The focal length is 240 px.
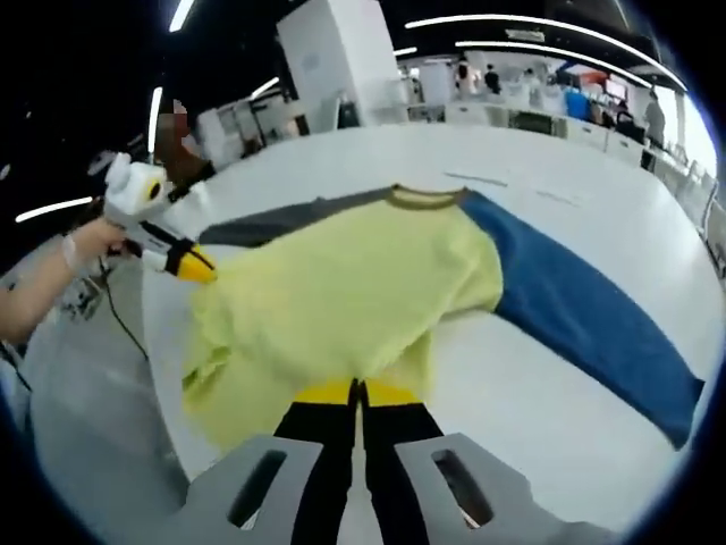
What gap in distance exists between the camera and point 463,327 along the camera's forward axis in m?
0.180

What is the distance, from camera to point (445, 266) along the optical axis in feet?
0.732

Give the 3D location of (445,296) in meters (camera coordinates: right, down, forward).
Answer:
(0.073, 0.020, 0.193)

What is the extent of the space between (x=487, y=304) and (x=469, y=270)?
1.51 inches

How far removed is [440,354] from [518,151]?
1.935ft

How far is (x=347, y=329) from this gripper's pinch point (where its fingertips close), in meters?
0.067

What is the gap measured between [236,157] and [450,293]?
7493 mm

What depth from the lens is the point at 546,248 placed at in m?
0.211

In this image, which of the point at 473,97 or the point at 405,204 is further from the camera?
the point at 473,97

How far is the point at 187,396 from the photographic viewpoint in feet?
0.568

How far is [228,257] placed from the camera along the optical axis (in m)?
0.371

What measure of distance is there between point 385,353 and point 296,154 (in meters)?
0.994

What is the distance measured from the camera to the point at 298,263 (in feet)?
0.928

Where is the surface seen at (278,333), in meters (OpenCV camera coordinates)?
(-0.072, 0.054, 0.203)

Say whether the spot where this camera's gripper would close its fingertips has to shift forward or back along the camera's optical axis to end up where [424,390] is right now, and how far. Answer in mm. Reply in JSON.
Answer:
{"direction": "forward", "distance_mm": 23}

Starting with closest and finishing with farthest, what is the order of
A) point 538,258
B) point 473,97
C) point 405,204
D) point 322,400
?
point 322,400, point 538,258, point 405,204, point 473,97

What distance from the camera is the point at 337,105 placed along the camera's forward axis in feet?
4.056

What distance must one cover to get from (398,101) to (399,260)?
263.0cm

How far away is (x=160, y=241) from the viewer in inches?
8.61

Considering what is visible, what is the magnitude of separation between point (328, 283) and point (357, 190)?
0.831 feet

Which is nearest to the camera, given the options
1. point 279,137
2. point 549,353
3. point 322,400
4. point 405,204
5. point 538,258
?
point 322,400

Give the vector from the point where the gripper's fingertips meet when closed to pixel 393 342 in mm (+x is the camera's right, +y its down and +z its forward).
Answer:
(14, -5, 43)

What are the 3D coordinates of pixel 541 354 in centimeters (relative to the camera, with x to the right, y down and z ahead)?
(14.2, 6.3, 13.9)

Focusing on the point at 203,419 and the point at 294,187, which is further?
the point at 294,187

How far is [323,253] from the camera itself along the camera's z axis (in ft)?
0.953

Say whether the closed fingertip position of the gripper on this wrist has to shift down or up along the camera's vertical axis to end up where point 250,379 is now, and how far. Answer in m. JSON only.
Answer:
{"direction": "down", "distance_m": 0.035}

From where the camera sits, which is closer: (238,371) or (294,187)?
(238,371)
